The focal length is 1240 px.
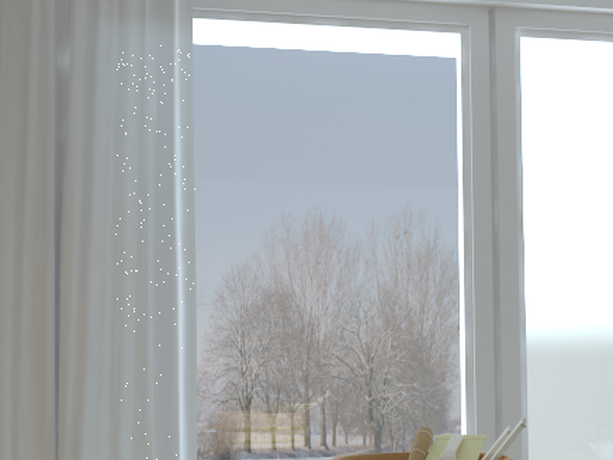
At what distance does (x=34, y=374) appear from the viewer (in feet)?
11.9

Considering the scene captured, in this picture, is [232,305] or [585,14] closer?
[232,305]

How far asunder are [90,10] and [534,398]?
1.86 metres

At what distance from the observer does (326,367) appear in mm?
3934

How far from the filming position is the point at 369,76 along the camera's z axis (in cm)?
406

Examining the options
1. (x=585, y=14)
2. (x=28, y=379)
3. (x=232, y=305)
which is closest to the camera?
(x=28, y=379)

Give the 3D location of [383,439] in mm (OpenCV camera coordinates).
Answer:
(244, 665, 3937)

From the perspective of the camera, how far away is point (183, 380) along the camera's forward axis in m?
3.72

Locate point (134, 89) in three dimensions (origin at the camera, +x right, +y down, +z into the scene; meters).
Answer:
(-0.51, -0.42, 3.76)

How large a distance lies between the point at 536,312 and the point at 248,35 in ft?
4.26

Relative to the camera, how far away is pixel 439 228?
404cm

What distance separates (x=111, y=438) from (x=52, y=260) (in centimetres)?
54

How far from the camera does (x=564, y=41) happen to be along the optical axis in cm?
418

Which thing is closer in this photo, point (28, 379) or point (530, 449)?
point (28, 379)

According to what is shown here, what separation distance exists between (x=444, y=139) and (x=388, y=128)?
0.63 feet

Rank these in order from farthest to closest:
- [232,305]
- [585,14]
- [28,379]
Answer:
[585,14]
[232,305]
[28,379]

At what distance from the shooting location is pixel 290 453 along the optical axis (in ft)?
12.8

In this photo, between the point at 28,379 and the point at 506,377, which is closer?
the point at 28,379

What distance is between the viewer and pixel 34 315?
3.65 m

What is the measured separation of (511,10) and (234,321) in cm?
138

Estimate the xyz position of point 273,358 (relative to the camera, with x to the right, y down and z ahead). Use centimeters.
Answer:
(-10, 40, 391)

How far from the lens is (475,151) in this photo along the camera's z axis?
13.3ft

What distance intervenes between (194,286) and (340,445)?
2.25ft
